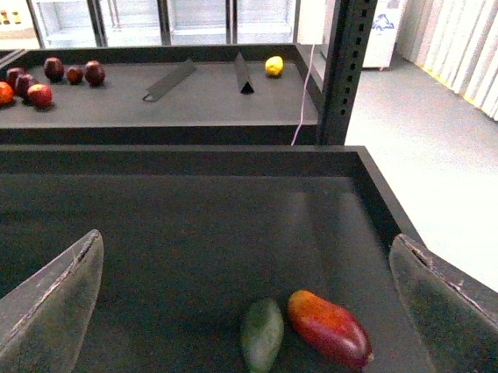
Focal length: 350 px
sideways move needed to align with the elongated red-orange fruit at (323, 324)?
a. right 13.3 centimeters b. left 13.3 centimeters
a
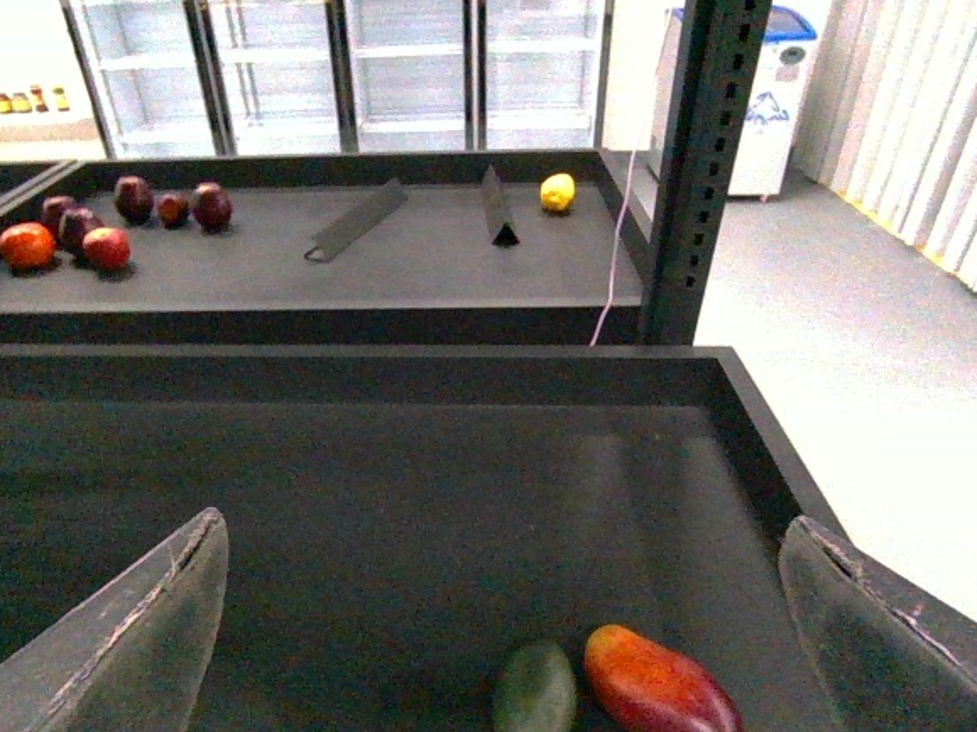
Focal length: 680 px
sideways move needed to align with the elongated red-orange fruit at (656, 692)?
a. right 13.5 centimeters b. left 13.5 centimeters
a
